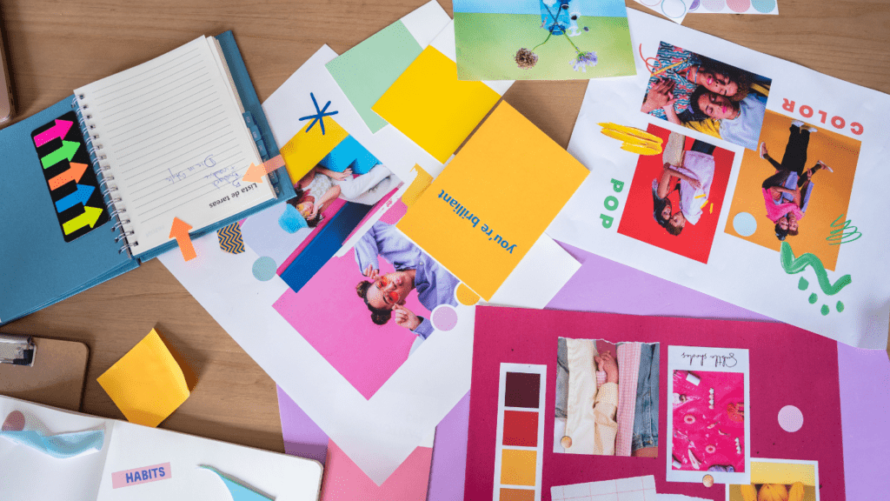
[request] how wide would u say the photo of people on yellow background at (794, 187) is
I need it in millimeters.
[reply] That'd be about 129 mm.
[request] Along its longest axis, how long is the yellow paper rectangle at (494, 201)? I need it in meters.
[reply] 0.185 m end to end.
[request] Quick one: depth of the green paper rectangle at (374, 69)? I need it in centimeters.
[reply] Roughly 69.1 cm.
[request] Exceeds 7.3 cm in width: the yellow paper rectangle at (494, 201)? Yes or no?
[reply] yes
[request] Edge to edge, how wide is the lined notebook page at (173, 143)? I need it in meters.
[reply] The lined notebook page at (173, 143): about 0.166 m.
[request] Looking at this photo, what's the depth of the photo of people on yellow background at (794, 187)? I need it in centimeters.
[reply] That's 67.5 cm.
